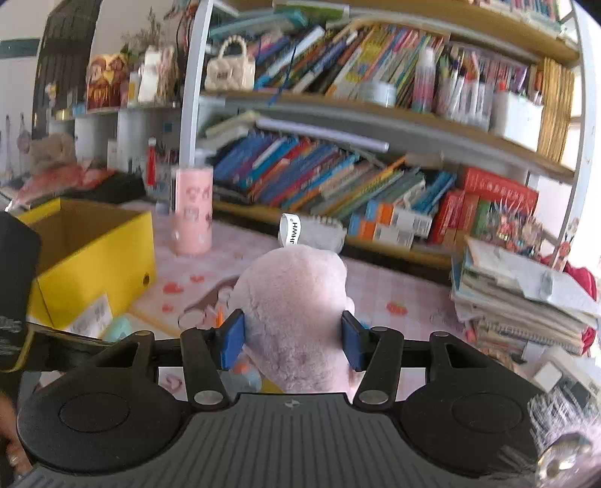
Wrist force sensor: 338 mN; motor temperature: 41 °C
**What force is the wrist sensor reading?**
The wrist force sensor reads 338 mN.

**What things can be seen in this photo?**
Books, shelves, a yellow box, a pink tumbler, a fluffy pink plush, a stack of papers, a small woven handbag and a gripper

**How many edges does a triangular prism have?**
A triangular prism has nine edges.

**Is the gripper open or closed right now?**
The gripper's jaws are apart, with a pink plush object between them.

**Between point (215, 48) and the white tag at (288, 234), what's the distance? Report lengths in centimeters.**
68.9 centimetres

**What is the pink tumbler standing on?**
The table with the checked cloth

